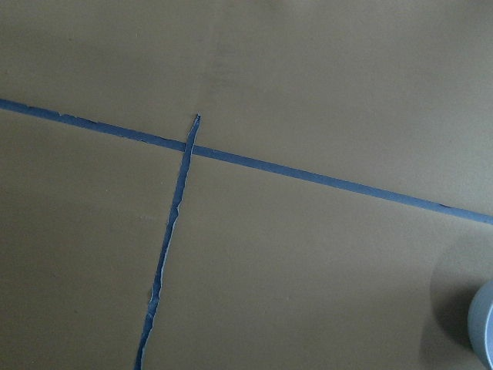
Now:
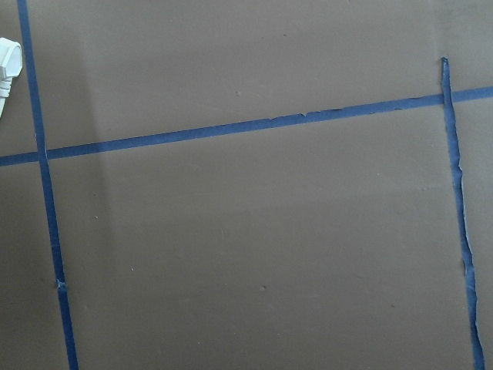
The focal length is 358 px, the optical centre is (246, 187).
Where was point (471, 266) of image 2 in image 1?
[156, 297]
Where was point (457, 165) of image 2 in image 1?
[176, 207]
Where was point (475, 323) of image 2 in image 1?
[143, 348]
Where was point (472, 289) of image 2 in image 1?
[151, 317]
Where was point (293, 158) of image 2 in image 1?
[35, 149]
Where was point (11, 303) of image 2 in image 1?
out of view
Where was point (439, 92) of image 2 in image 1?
[184, 140]
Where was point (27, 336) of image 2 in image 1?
out of view
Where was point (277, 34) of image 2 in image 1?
[64, 35]
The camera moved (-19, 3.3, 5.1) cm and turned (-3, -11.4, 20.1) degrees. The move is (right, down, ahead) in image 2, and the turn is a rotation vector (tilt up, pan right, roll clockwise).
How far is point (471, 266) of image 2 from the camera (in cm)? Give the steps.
In image 1: (156, 297)
Lens distortion: small
Corrected for the turn = (156, 297) rotated by (3, 11.4, -20.1) degrees = (267, 286)
Shift in x = 267 - 471 = -204 px
Pixels from centre = 267 - 246 = 21 px
Depth = (focal length · move right - pixels from centre · move ahead) / shift = (358 · (-19) - 21 · 5.1) / (-204) = (-6802 - 107.1) / (-204) = -6909.1 / (-204) = 33.9 cm
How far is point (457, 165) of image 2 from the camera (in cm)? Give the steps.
In image 1: (176, 207)
Lens distortion: small
Corrected for the turn = (176, 207) rotated by (3, 11.4, -20.1) degrees = (254, 199)
Shift in x = 254 - 457 = -203 px
Pixels from centre = 254 - 246 = 8 px
Depth = (focal length · move right - pixels from centre · move ahead) / shift = (358 · (-19) - 8 · 5.1) / (-203) = (-6802 - 40.8) / (-203) = -6842.8 / (-203) = 33.7 cm
